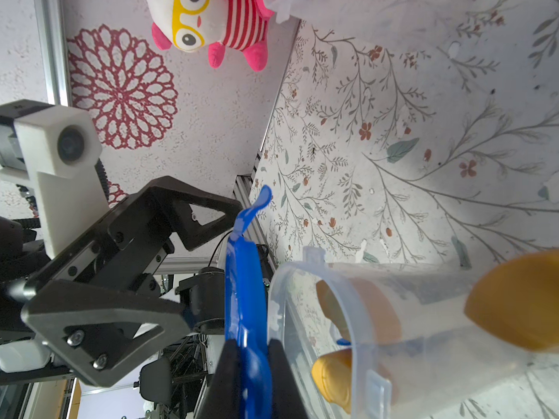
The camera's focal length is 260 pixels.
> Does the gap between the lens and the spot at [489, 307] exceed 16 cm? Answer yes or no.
no
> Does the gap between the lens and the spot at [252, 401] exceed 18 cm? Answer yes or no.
no
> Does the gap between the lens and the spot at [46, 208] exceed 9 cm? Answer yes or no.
yes
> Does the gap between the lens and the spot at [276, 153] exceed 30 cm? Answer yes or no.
yes
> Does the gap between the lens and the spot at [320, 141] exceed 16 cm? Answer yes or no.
yes
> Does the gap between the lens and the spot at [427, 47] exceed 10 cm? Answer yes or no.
yes
